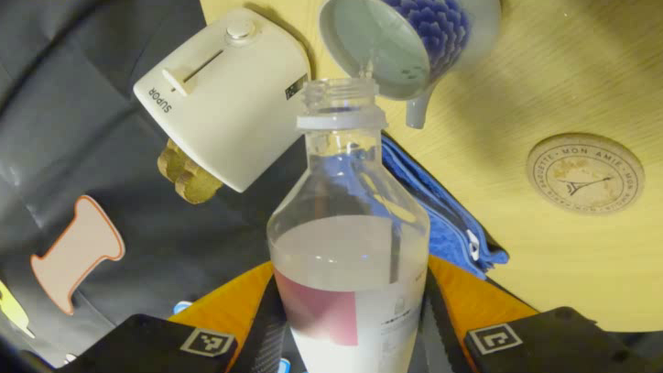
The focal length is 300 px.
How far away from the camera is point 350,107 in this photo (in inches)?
3.65

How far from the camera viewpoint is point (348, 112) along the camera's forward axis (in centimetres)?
9.2

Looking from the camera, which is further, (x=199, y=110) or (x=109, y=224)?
(x=109, y=224)

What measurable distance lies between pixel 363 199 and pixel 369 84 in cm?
4.4

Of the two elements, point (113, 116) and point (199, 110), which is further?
point (113, 116)

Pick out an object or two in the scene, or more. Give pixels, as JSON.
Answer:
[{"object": "round cork coaster", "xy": [585, 174]}, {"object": "clear water bottle", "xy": [346, 295]}, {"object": "teapot", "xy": [430, 6]}, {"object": "wooden table", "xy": [637, 11]}]

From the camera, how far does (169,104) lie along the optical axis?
0.265 meters

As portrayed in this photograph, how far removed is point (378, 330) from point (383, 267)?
0.115 ft

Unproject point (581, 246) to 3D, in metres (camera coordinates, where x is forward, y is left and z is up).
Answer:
(0.228, -0.269, -0.093)

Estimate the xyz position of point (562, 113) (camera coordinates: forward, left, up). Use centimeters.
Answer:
(13.5, -14.5, 4.5)

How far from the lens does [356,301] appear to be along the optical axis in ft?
0.319

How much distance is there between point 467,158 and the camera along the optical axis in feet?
0.808

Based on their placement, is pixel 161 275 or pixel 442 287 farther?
pixel 161 275

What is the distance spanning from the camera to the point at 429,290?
0.116 metres

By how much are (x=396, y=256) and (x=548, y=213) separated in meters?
0.230

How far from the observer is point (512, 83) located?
0.147m

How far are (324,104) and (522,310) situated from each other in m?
0.114

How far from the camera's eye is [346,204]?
9.9 cm
